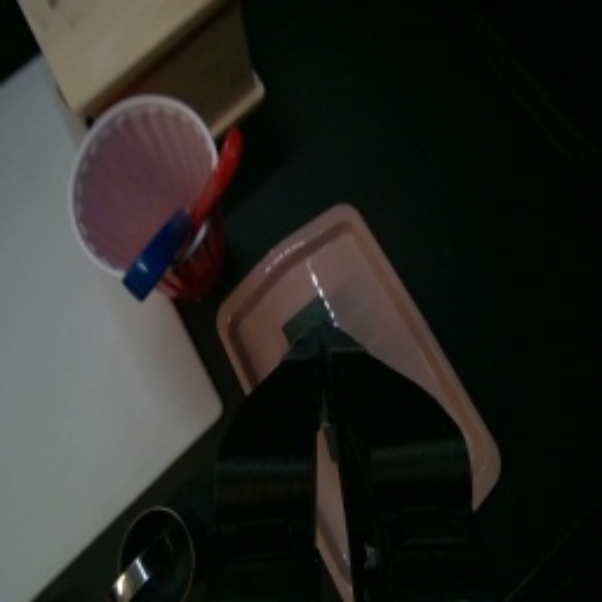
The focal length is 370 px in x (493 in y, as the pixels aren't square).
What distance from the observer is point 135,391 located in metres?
0.315

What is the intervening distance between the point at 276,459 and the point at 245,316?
0.838ft

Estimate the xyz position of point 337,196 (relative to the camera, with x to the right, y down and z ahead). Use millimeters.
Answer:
(32, -73, 342)

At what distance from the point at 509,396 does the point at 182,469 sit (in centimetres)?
27.0

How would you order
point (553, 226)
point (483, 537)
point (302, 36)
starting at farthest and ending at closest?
point (302, 36)
point (553, 226)
point (483, 537)

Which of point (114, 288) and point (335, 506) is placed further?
point (114, 288)

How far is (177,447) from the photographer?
0.995 feet

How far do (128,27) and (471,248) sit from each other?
0.310m

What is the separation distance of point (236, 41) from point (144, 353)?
21.8 centimetres

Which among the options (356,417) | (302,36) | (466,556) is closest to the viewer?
(466,556)

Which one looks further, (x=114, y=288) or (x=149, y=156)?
(x=114, y=288)

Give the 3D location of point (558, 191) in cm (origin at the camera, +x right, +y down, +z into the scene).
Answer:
(23.1, -7.5, 33.0)

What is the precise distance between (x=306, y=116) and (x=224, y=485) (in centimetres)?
33.4

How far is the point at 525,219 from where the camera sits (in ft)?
1.068

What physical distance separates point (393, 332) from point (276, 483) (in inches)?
10.01

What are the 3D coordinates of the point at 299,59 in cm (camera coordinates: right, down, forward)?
(-0.4, -18.6, 37.6)

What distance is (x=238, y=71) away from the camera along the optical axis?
33.7 centimetres

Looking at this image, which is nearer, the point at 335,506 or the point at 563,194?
the point at 335,506

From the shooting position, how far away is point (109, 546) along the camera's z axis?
0.293m

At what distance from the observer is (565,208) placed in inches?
12.83

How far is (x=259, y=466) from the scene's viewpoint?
2.81 inches

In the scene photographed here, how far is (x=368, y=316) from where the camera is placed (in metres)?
0.315

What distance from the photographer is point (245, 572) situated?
0.065 metres
